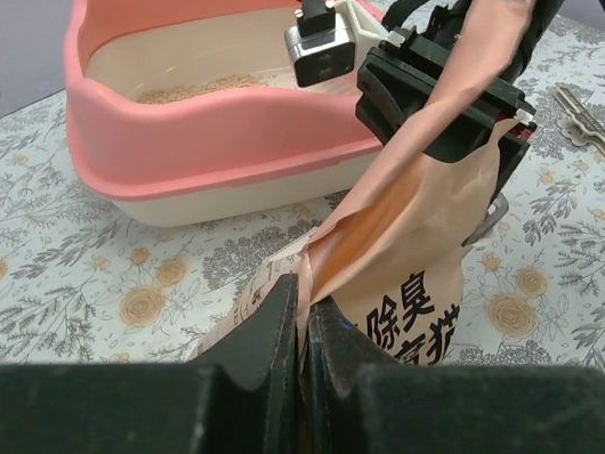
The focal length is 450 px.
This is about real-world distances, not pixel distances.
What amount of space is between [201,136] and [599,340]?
1.209 feet

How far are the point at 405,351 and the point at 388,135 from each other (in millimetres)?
146

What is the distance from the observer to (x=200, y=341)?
378mm

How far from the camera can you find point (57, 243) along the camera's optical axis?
45.0 cm

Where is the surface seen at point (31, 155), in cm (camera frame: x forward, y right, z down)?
(53.2, -32.2, -8.5)

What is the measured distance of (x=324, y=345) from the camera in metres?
0.088

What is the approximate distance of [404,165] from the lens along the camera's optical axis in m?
0.128

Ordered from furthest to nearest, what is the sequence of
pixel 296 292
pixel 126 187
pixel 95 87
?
1. pixel 126 187
2. pixel 95 87
3. pixel 296 292

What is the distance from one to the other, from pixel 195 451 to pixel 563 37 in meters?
0.780

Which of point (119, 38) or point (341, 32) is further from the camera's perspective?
point (119, 38)

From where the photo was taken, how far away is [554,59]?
60.9cm

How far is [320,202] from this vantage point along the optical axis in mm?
468

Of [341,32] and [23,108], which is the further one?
[23,108]

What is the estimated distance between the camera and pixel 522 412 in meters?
0.031

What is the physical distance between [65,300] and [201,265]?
0.417ft

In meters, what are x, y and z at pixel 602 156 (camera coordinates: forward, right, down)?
(0.494, 0.336, -0.079)

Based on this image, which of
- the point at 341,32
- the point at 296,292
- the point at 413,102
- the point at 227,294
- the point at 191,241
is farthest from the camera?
the point at 191,241

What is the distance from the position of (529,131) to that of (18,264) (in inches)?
17.93

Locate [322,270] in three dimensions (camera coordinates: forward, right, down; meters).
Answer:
(0.123, 0.006, 0.012)

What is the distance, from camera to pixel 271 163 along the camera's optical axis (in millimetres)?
388

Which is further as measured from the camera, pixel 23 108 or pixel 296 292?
pixel 23 108

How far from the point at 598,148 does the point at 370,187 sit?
1.639 ft

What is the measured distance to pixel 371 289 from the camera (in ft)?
0.510
